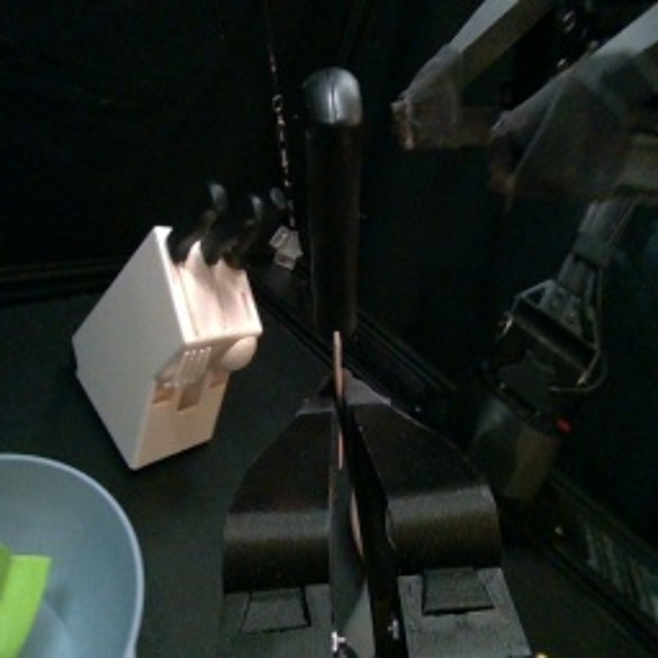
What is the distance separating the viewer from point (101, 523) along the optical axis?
9.39 inches

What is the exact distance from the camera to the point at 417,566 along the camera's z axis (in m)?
0.072

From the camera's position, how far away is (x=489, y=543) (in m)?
0.072

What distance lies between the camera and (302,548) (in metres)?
0.071

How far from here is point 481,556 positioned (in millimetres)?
72

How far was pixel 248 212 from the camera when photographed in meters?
0.328

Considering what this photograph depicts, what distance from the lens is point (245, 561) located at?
0.231 ft

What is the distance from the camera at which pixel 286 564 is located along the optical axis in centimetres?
7.0
